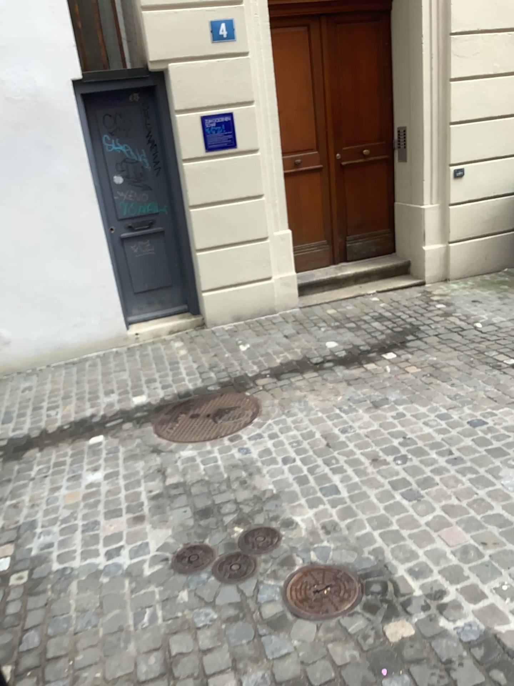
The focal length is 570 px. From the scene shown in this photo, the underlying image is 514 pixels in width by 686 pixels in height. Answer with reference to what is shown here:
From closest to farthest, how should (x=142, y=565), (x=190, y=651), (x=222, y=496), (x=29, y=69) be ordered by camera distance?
(x=190, y=651) → (x=142, y=565) → (x=222, y=496) → (x=29, y=69)

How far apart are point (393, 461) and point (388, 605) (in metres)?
0.96

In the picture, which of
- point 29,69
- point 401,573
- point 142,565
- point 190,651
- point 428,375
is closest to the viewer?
point 190,651

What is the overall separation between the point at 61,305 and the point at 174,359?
42.9 inches

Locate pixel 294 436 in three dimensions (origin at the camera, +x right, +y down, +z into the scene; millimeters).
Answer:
(222, 582, 3303)

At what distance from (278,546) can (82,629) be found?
0.81m

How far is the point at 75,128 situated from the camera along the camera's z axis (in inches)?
175

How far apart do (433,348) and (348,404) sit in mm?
1071

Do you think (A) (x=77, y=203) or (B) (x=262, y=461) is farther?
(A) (x=77, y=203)

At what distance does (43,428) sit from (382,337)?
8.64 ft

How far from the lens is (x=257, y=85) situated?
4.88 m

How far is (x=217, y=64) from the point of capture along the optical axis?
4.64 meters

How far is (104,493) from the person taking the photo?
9.86 feet

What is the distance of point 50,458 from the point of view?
3.49 metres

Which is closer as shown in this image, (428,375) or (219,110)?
(428,375)

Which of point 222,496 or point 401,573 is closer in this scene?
point 401,573

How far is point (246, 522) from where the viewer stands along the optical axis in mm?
2588

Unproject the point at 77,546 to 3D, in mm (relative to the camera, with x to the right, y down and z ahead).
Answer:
(-805, 954, 2596)

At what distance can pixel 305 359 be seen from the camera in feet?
14.3

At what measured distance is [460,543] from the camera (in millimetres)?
2240

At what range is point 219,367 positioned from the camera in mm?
4465

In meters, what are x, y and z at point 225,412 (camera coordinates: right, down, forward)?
(-0.20, 0.50, 3.76)

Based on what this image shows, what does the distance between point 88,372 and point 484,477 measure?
317 centimetres
